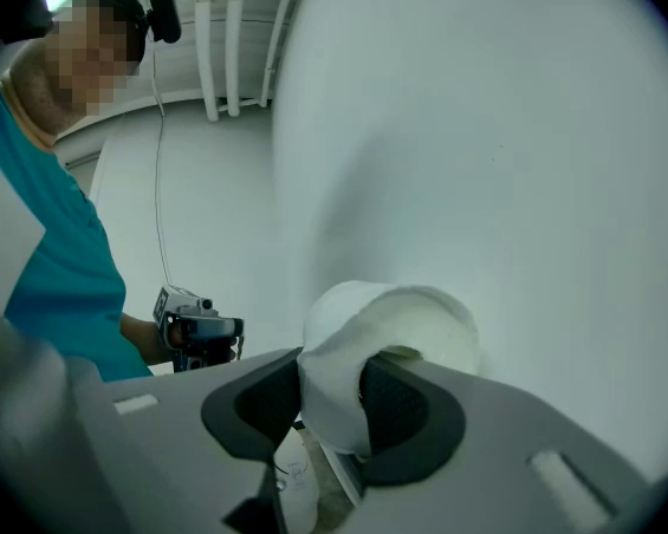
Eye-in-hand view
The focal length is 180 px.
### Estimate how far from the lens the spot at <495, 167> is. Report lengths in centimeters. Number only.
8.0

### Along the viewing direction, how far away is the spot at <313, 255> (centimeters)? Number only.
45.1

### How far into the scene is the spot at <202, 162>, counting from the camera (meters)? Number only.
0.994

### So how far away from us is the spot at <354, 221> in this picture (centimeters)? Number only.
25.3

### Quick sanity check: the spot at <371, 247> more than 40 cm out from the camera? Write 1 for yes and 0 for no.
0

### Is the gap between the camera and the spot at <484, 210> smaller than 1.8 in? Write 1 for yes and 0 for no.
0

